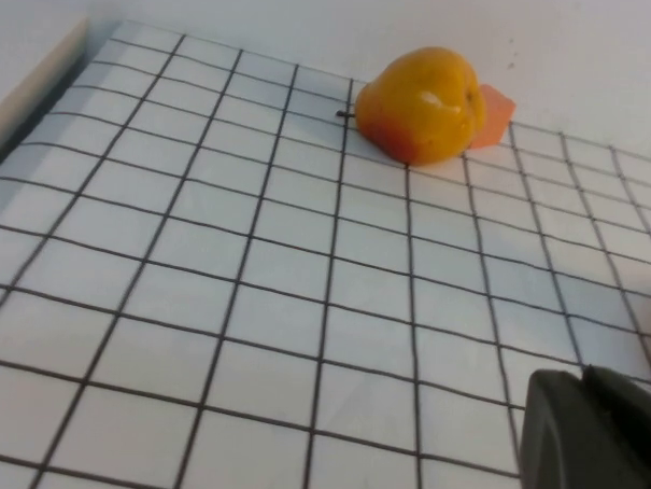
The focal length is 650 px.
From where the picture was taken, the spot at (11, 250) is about 12.9 in away.
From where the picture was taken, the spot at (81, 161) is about 15.6 in away.
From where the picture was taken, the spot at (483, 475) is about 11.5 in away.
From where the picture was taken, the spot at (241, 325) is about 12.8 in away.
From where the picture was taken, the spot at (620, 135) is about 24.0 in away.
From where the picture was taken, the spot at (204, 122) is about 18.4 in away.
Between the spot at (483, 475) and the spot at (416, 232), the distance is 6.9 in.
